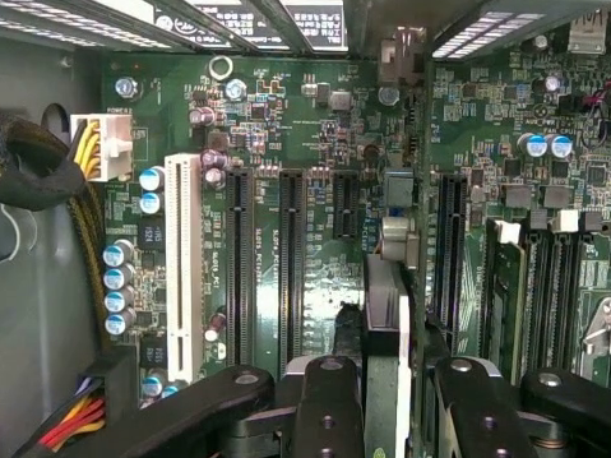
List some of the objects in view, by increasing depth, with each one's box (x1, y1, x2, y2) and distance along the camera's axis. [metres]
white power connector: [70, 114, 133, 182]; 0.175 m
white pci slot: [165, 153, 203, 383]; 0.183 m
blue silver capacitor: [546, 134, 573, 159]; 0.186 m
blue silver capacitor: [518, 133, 548, 158]; 0.187 m
blue silver capacitor: [139, 166, 165, 191]; 0.187 m
blue silver capacitor: [139, 191, 163, 214]; 0.188 m
blue silver capacitor: [102, 239, 134, 268]; 0.190 m
blue silver capacitor: [103, 264, 135, 291]; 0.190 m
blue silver capacitor: [103, 284, 134, 313]; 0.191 m
blue silver capacitor: [105, 307, 135, 336]; 0.192 m
black pci slot: [333, 171, 360, 239]; 0.192 m
black pci slot: [225, 170, 255, 366]; 0.193 m
black pci slot: [434, 175, 468, 350]; 0.195 m
black pci slot: [278, 171, 306, 375]; 0.197 m

